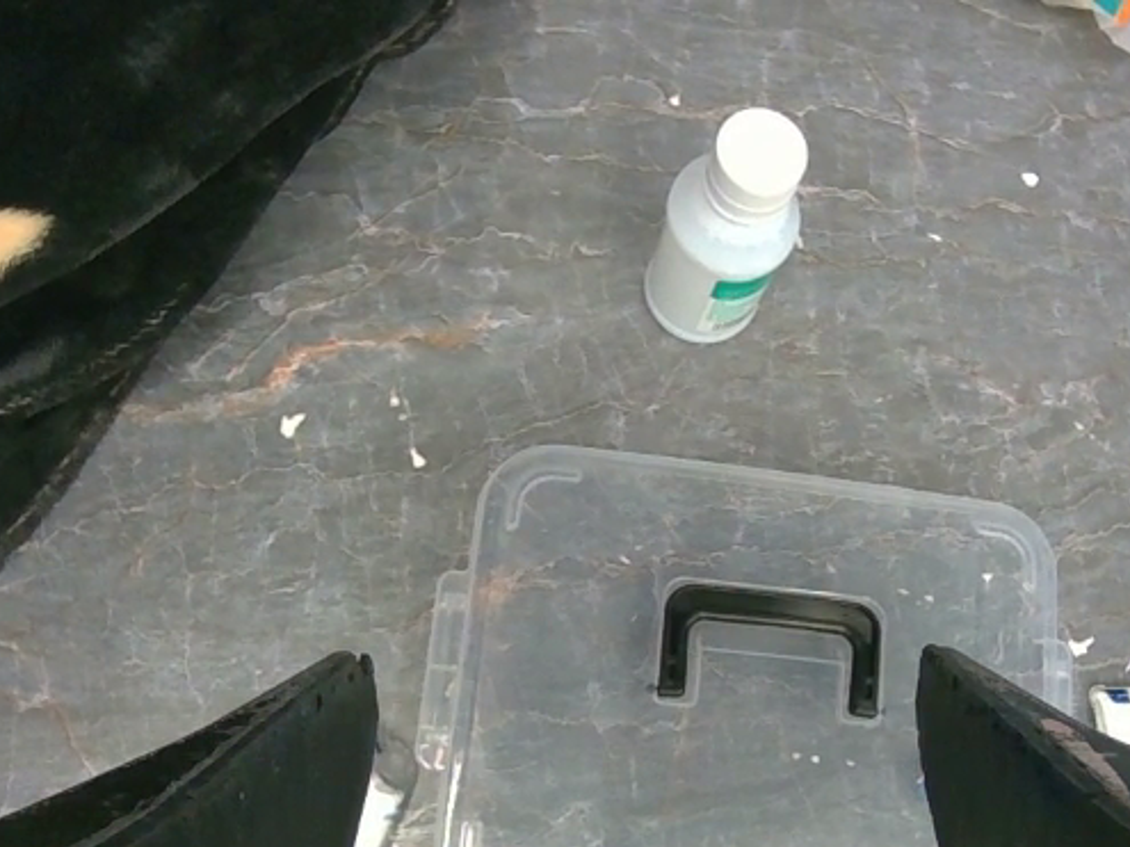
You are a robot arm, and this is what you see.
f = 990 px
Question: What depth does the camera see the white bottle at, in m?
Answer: 0.322 metres.

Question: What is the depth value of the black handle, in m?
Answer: 0.346 metres.

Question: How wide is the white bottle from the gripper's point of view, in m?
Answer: 0.043 metres.

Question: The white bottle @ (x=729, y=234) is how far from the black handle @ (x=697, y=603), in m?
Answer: 0.125 metres.

